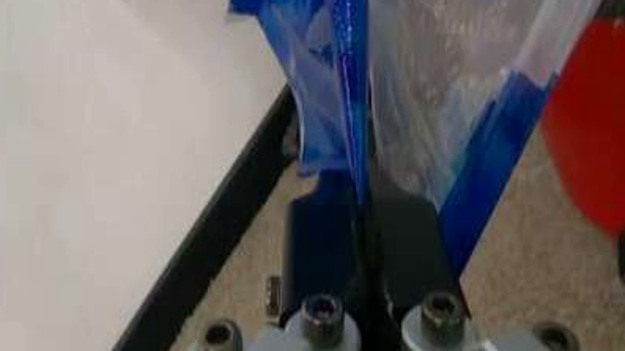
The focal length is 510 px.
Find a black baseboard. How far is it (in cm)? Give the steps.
Pixel: (207, 241)
Endpoints: (161, 275), (200, 299)
Apparent size = √((200 - 161)² + (299 - 275)²) = 46 px
Real size ≈ 4.5 cm
Depth = focal length · real size / apparent size = 510 · 4.5 / 46 = 49.9 cm
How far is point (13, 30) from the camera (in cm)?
40.9
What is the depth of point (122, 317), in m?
0.514
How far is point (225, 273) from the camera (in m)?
0.536
